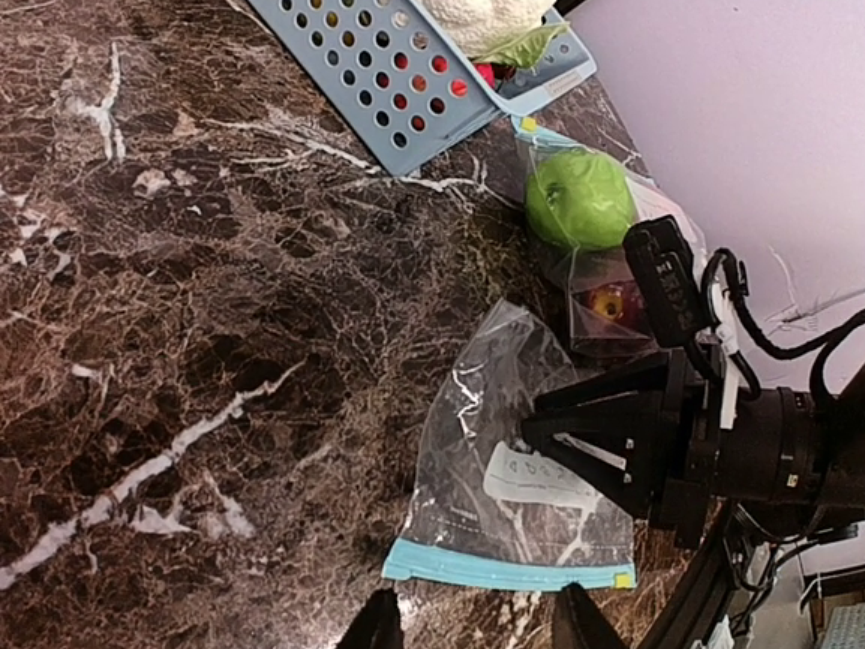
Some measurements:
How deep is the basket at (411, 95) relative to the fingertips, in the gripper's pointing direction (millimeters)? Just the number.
199

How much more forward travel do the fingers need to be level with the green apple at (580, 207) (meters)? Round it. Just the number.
0.25

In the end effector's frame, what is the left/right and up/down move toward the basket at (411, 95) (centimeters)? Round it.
3 left, 10 up

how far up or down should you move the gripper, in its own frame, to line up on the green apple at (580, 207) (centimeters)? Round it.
4 up

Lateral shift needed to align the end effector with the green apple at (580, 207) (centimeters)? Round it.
7 right

